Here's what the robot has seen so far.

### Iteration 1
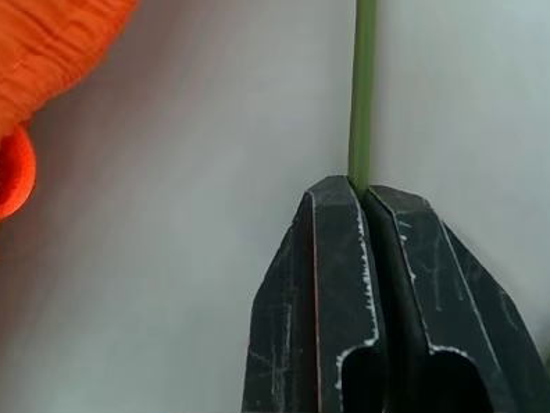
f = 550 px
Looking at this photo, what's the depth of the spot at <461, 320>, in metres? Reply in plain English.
The depth of the spot at <461, 320> is 0.062 m.

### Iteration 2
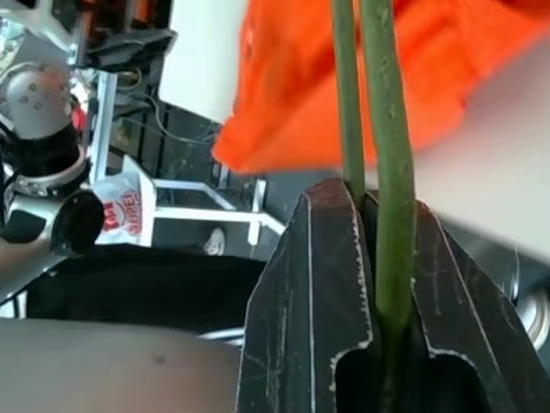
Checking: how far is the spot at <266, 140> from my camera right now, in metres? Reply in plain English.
The scene depth at the spot at <266, 140> is 0.402 m.
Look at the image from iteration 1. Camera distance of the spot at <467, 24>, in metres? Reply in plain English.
The spot at <467, 24> has a depth from the camera of 0.106 m.
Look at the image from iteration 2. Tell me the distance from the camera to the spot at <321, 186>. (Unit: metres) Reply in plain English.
The spot at <321, 186> has a depth from the camera of 0.081 m.
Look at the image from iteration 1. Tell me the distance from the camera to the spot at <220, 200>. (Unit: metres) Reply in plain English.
The spot at <220, 200> appears at a camera distance of 0.108 m.
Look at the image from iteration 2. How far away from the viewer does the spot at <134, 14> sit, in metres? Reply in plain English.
The photo places the spot at <134, 14> at a depth of 0.359 m.
